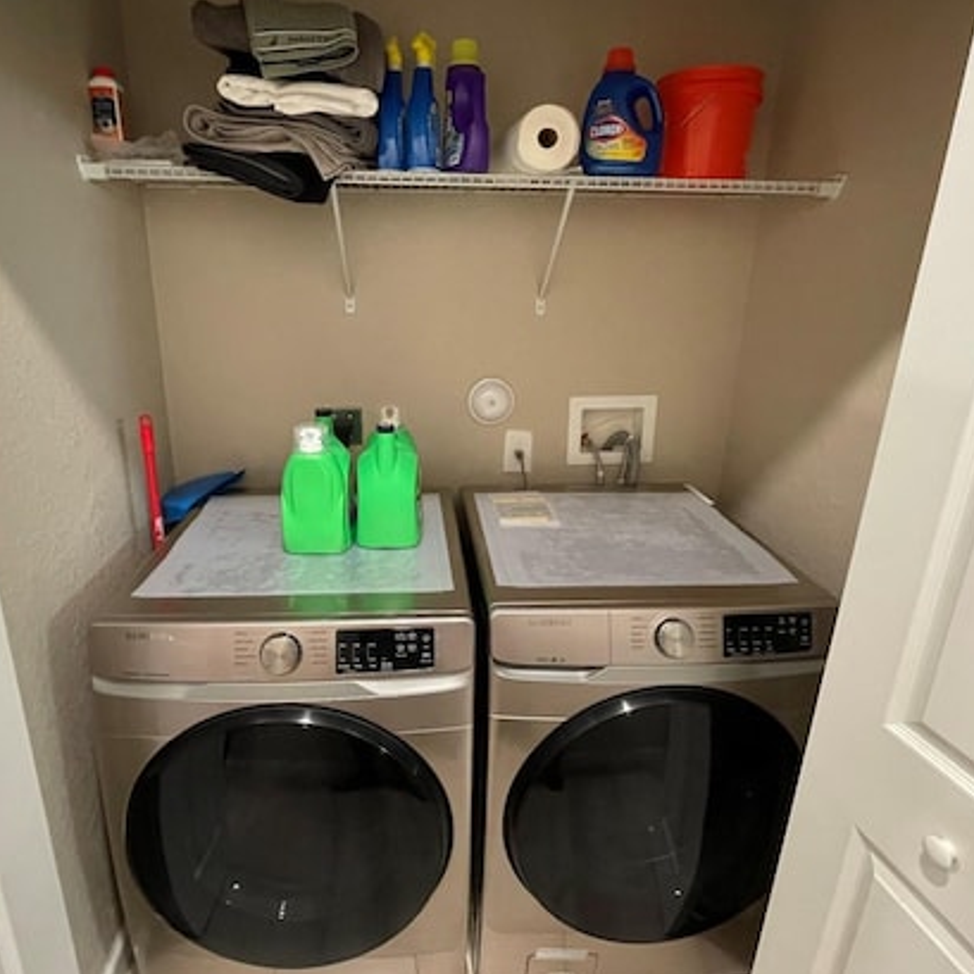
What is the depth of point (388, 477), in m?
1.449
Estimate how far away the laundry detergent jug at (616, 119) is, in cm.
145.0
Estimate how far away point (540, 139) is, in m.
1.430
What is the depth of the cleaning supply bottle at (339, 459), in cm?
144.4
